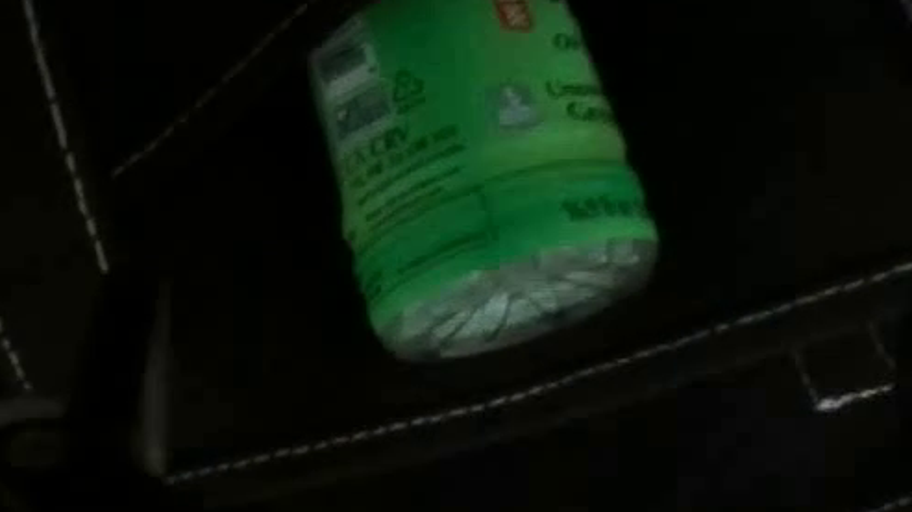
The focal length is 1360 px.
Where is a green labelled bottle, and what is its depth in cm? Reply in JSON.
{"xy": [496, 209], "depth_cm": 28.9}
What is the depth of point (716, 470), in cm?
40.6
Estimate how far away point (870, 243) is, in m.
0.287
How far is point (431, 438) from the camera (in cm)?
31.1
